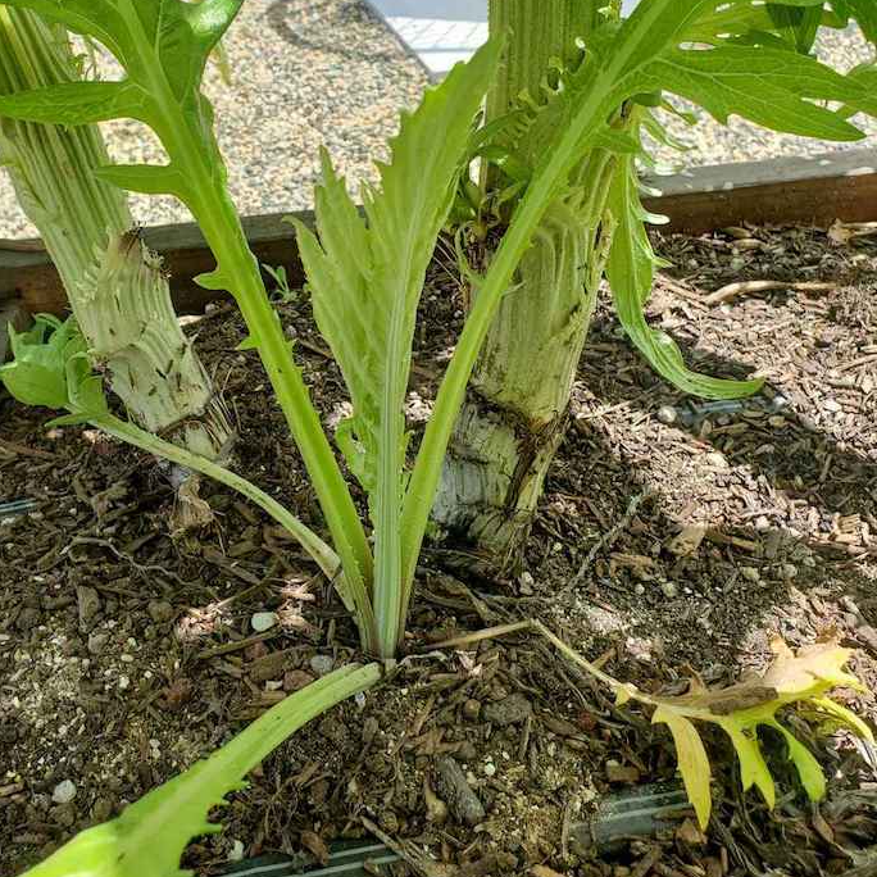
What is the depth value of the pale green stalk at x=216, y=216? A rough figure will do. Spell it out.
twenty-three inches
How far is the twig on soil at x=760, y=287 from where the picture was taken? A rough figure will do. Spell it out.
thirty-six inches
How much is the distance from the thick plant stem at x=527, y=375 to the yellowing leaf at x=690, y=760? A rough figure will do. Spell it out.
seven inches
